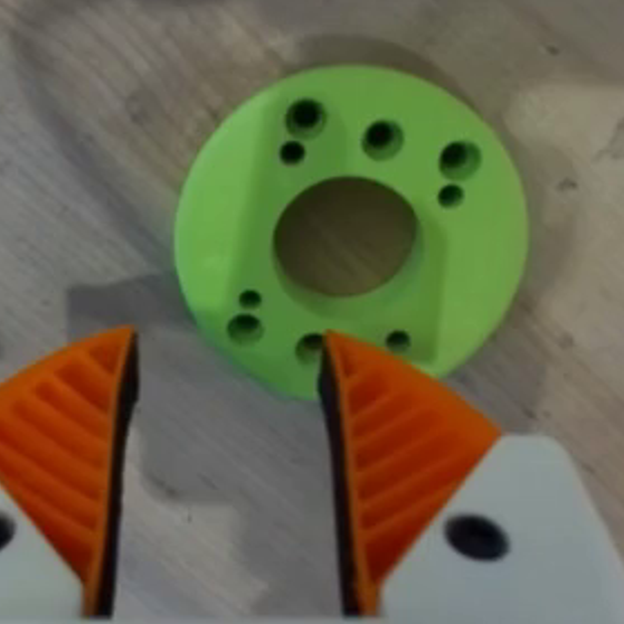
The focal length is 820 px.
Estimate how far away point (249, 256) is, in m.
0.21
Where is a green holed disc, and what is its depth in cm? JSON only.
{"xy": [363, 121], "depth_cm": 19.6}
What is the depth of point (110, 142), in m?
0.22
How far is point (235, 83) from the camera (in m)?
0.21
